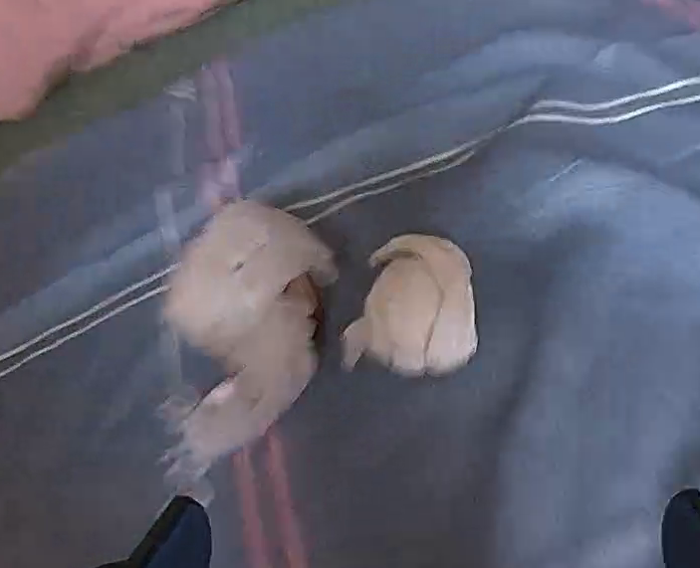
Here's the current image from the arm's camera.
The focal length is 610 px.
Q1. Is the spot at pixel (191, 352) or the larger wad at (251, 304) the nearer one?
A1. the larger wad at (251, 304)

Q2. Is the spot at pixel (86, 164) or the blue plaid blanket at (649, 304) the nearer one?
A2. the blue plaid blanket at (649, 304)

Q3. Is the spot at pixel (393, 291) or the spot at pixel (116, 119) the nearer one?
A3. the spot at pixel (393, 291)

Q4. Is the spot at pixel (57, 169) or the smaller wad at (420, 309) the nearer one?
A4. the smaller wad at (420, 309)

Q5. Is the spot at pixel (370, 298) or the spot at pixel (631, 82) the nearer one?
A5. the spot at pixel (370, 298)

Q6. What distance separates the blue plaid blanket at (649, 304) from the spot at pixel (116, 119)?
A6. approximately 0.473 m

Q7. Please estimate how far the spot at pixel (86, 164) lies from the smaller wad at (420, 309).
A7. approximately 0.374 m

